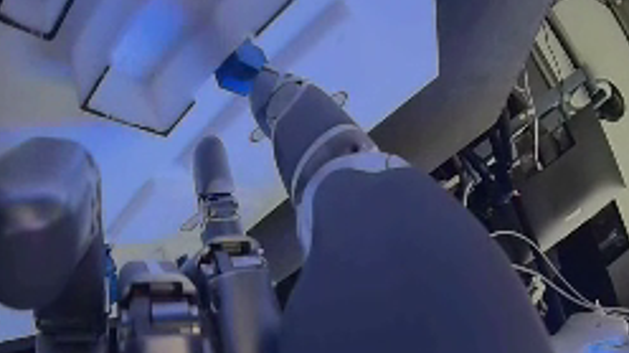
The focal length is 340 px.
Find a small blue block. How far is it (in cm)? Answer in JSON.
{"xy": [239, 74], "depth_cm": 12.0}
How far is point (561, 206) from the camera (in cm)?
113.7
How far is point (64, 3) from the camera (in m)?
0.07
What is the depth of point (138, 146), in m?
0.15
